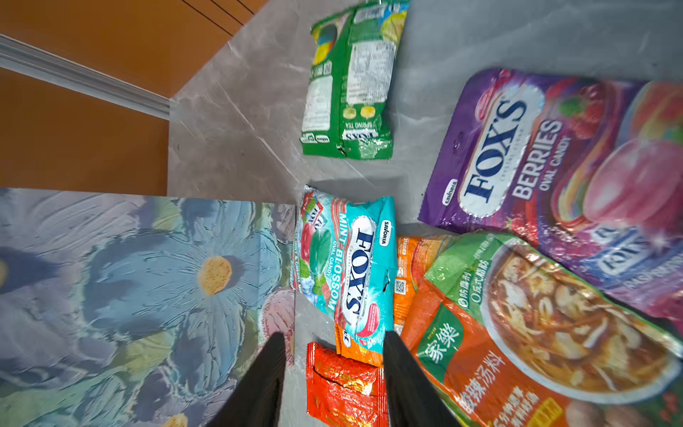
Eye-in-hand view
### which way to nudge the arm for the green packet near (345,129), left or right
right

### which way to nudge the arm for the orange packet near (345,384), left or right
right

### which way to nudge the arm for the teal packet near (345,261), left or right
right

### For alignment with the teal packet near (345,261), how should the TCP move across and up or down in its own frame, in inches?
right by 0.6 inches and down by 2.9 inches

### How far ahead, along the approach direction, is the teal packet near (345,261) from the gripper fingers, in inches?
5.4 inches

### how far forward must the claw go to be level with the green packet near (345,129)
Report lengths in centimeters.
22.3 centimeters

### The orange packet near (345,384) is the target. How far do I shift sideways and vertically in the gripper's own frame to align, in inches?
right by 0.6 inches and down by 7.9 inches

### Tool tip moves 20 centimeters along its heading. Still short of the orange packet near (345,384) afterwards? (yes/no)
no

